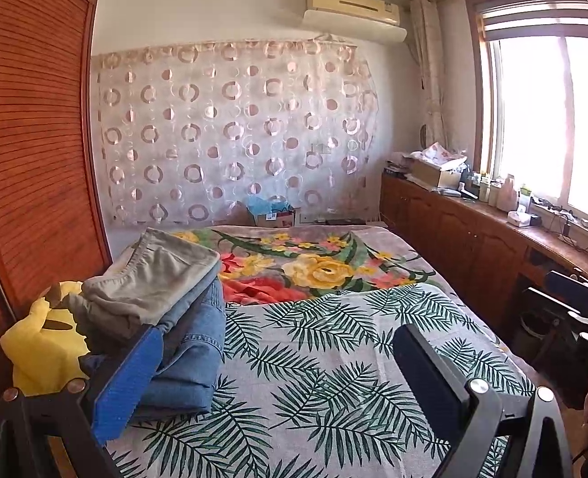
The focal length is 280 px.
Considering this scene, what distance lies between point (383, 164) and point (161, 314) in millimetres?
2222

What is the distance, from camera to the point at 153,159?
1788 mm

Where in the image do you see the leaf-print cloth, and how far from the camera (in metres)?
(306, 388), 0.329 metres

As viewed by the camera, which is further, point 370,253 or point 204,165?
point 204,165

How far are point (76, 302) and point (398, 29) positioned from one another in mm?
2413

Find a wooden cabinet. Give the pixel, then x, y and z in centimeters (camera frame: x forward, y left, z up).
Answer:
(464, 236), at (142.0, -100.7, 2.8)

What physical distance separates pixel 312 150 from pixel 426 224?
0.996m

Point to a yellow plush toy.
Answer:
[42, 343]

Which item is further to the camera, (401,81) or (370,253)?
(401,81)

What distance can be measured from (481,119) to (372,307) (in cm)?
181.6

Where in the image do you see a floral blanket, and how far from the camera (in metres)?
[319, 263], 1.198 metres

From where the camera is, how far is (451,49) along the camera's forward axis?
1517mm

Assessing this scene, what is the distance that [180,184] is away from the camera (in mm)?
1897

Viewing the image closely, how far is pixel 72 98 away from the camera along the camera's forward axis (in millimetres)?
734

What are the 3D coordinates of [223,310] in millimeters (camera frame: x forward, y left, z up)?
(362, 96, -97)

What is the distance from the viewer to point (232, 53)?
164.8cm

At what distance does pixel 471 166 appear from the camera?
5.455ft

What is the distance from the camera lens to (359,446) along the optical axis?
24.3 centimetres

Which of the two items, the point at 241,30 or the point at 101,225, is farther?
the point at 241,30

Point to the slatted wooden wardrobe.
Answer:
(29, 151)

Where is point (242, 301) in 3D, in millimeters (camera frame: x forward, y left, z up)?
(905, 172, -208)

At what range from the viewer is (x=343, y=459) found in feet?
0.751
